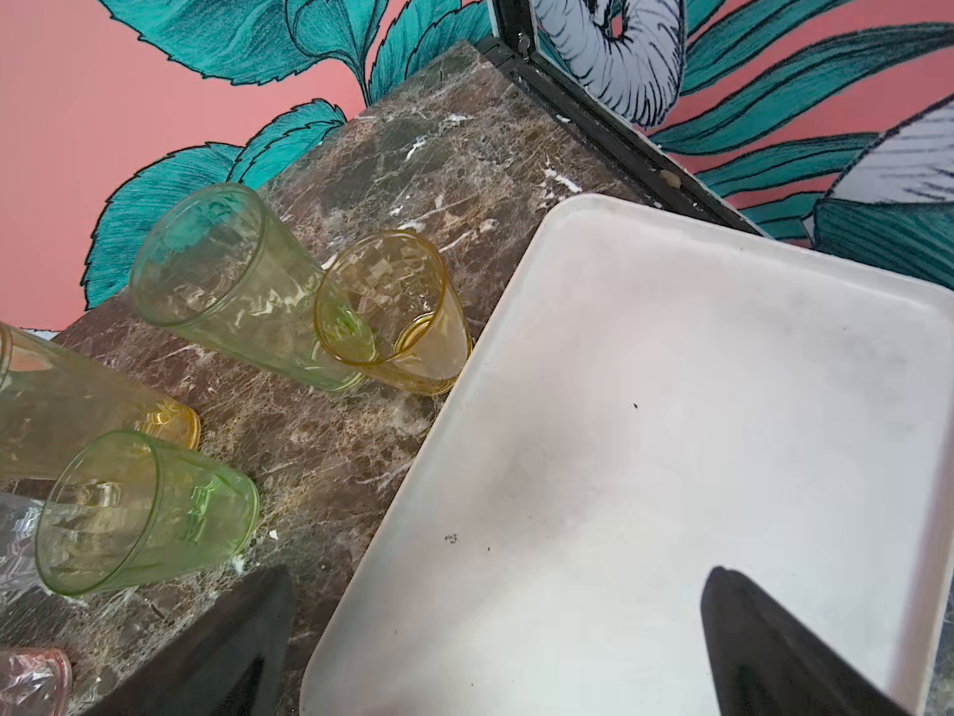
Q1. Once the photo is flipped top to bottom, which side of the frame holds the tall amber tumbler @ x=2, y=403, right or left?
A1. left

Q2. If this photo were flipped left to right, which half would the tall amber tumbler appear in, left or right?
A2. right

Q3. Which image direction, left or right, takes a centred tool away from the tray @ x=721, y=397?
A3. left

